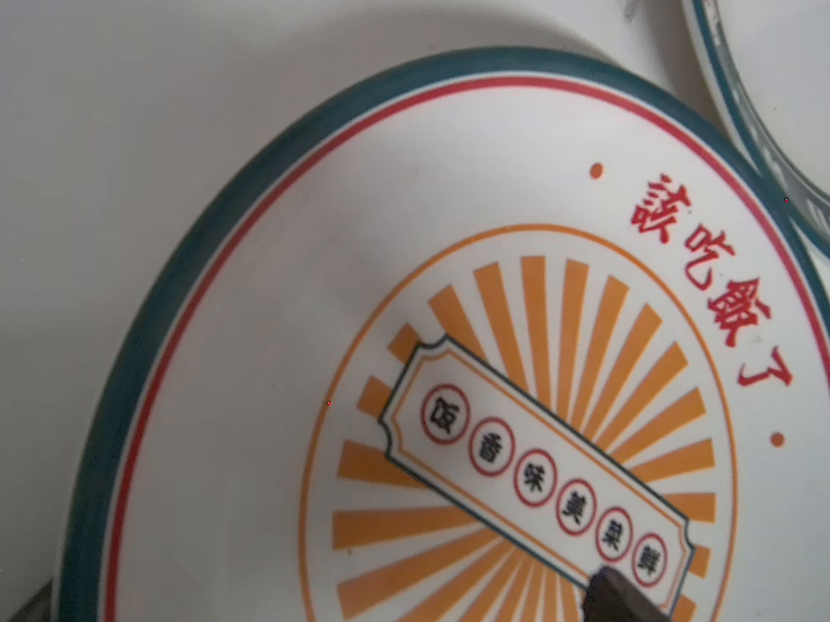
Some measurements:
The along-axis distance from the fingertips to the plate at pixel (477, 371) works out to 4.2 centimeters.
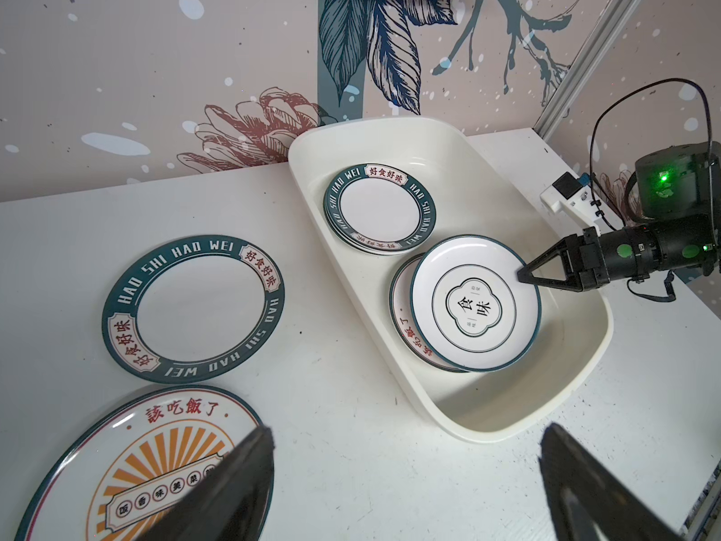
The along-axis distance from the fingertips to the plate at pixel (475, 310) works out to 30.5 centimeters.
